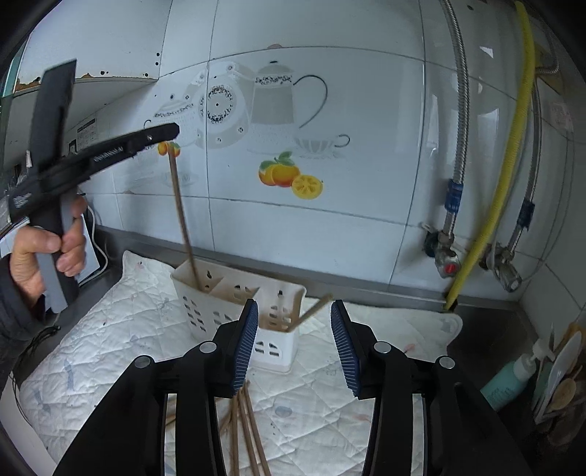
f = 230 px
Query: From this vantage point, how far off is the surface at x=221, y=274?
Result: about 335 mm
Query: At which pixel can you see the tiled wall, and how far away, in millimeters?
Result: x=366, y=110, 247 mm
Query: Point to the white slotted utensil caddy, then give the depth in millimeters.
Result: x=205, y=311, 293 mm
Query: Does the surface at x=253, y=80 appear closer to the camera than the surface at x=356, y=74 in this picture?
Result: no
